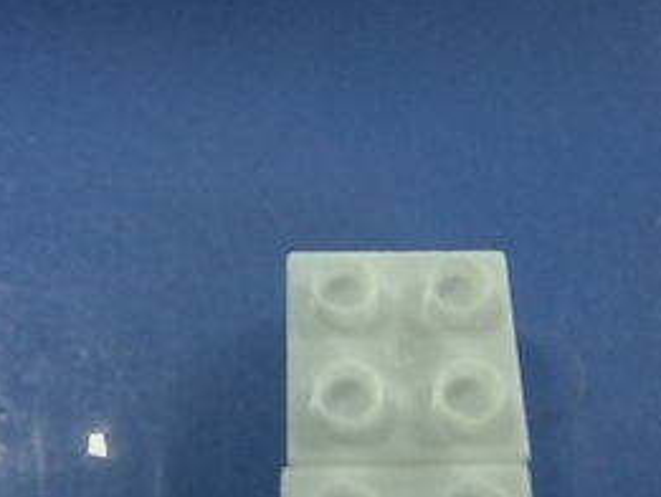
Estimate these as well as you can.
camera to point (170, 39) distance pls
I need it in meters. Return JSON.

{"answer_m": 0.217}

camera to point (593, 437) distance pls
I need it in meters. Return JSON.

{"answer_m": 0.180}

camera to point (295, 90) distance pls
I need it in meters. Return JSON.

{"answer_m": 0.212}

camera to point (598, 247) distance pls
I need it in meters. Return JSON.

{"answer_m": 0.197}

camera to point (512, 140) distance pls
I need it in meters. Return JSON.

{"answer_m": 0.207}

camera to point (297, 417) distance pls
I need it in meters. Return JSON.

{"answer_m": 0.157}

